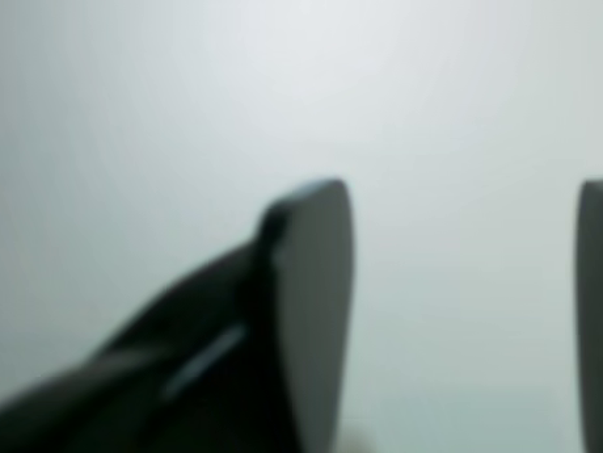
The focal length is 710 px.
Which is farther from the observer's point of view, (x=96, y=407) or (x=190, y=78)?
(x=190, y=78)

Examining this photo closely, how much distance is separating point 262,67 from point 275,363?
0.115 m

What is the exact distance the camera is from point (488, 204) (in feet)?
0.639

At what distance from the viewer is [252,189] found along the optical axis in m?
0.184

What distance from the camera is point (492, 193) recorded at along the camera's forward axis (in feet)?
0.641

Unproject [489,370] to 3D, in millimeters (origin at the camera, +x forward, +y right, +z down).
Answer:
(186, 51, 39)

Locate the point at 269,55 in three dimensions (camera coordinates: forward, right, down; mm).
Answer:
(191, -7, -43)

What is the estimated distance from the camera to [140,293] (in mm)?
175

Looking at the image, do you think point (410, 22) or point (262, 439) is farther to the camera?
point (410, 22)

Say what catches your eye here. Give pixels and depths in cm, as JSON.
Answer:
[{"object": "table", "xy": [13, 51], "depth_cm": 18.0}]

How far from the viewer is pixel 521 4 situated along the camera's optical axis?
0.209 m

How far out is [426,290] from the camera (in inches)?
7.37

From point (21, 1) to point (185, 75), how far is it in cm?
3.7

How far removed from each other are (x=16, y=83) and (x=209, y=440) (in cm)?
12.1

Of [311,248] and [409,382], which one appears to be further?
[409,382]

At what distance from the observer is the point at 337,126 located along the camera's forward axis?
0.626ft

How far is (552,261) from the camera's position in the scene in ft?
0.640
